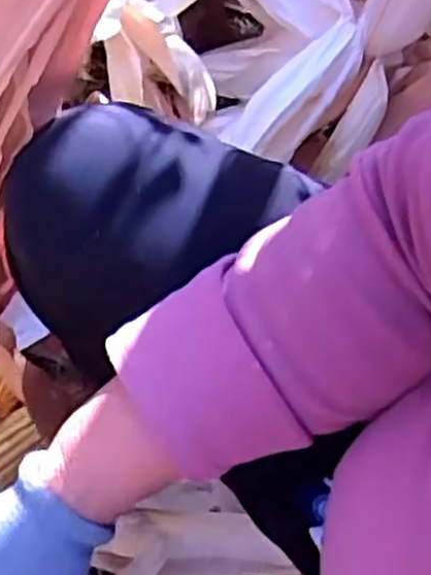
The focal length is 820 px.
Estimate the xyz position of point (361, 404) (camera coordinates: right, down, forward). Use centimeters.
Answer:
(6.6, 5.3, 39.6)

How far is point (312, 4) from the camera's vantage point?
2.382 ft

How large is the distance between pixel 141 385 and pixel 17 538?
0.285 ft

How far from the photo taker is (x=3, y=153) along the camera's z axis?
1.520 feet

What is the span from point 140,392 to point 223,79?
47.6cm

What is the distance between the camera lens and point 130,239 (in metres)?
0.430

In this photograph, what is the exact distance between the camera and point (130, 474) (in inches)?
15.20

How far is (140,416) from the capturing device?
0.390 meters

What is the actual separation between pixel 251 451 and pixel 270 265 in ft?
0.290

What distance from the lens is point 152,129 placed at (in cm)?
44.2

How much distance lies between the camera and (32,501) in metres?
0.374

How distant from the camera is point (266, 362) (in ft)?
1.231

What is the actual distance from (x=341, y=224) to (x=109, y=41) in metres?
0.470

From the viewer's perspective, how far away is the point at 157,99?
2.528 feet

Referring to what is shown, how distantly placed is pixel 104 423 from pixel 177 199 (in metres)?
0.122

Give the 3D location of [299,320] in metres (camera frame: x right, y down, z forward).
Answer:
(0.036, 0.014, 0.369)

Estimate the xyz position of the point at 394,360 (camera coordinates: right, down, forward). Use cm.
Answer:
(7.9, 3.1, 38.2)
